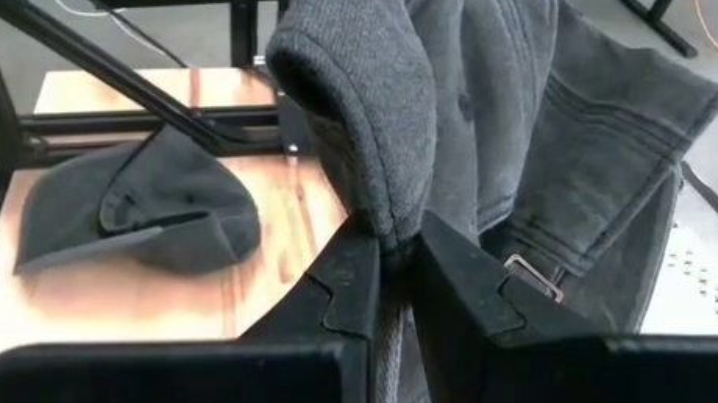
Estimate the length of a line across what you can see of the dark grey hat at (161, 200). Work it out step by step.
True span ≈ 22.1 cm
Opposite edges: (27, 200), (252, 200)
Span in the image = 252 − 27 = 225 px
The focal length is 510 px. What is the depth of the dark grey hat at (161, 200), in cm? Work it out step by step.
Distance from the camera = focal length × true span / span in the image = 510 × 22.1 / 225 = 50.1 cm
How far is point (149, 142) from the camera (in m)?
0.546
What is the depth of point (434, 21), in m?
0.121
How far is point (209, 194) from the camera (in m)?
0.542
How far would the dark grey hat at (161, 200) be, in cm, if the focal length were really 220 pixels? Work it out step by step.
Distance from the camera = focal length × true span / span in the image = 220 × 22.1 / 225 = 21.6 cm
